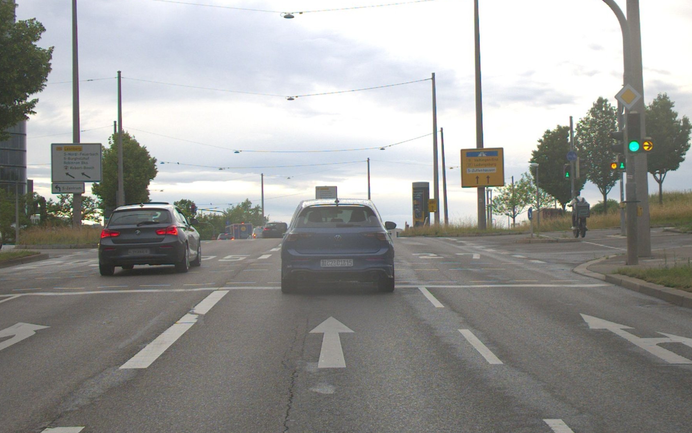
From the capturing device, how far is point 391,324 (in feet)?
51.8

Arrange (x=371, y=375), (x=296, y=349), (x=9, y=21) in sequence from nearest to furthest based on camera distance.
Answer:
(x=371, y=375), (x=296, y=349), (x=9, y=21)

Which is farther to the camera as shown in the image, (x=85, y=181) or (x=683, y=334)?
(x=85, y=181)

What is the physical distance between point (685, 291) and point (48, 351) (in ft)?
32.2

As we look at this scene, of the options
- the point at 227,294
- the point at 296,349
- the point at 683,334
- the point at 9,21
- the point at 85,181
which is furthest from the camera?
the point at 85,181

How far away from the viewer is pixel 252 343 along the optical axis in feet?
45.5

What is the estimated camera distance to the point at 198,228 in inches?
1104

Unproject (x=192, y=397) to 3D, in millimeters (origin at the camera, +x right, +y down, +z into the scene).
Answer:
(-1164, 1360, 10120)

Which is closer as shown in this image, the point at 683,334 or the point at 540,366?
the point at 540,366

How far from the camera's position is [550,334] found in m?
14.5

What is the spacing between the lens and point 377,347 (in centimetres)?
1336

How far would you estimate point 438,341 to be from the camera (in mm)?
13912

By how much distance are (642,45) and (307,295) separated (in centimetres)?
1436

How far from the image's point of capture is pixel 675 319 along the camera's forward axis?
16344 mm

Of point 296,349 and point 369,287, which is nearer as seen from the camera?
point 296,349

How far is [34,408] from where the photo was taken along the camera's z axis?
32.3 feet

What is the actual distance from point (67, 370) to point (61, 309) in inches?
275

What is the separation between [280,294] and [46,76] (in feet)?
54.2

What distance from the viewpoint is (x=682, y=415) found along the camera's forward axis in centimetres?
920

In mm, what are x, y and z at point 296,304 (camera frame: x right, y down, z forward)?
(-702, 1234, 18968)

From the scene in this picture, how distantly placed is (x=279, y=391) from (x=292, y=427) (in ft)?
5.52

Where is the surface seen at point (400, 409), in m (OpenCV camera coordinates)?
(0.38, 1.36, 9.48)

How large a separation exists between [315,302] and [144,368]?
24.9ft
